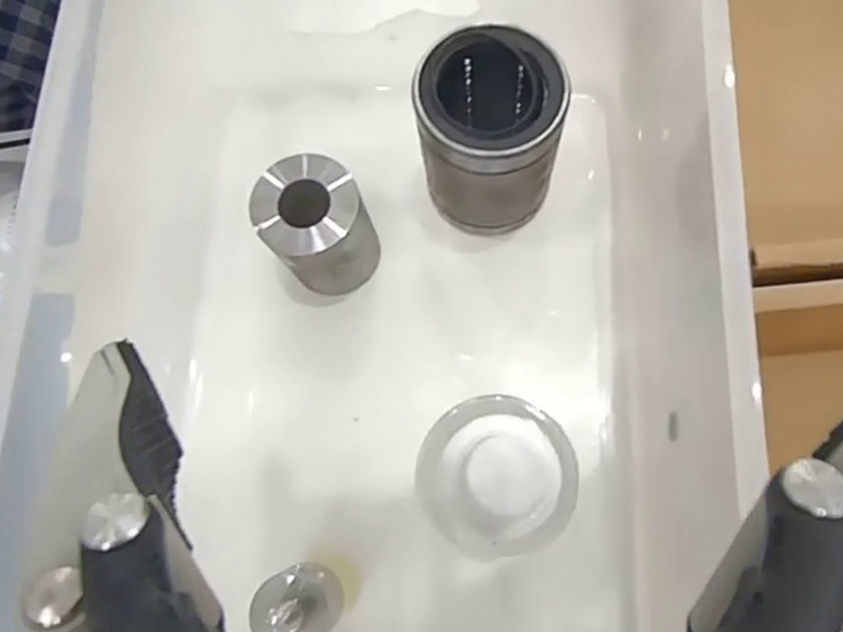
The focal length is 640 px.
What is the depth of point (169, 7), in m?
0.226
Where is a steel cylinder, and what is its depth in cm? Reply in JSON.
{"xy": [311, 225], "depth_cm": 21.4}
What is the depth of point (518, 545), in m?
0.234
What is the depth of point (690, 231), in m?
0.187
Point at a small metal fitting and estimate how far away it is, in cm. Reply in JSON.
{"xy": [299, 610], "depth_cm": 18.8}
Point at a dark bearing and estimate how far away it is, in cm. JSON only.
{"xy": [491, 137], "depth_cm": 20.0}
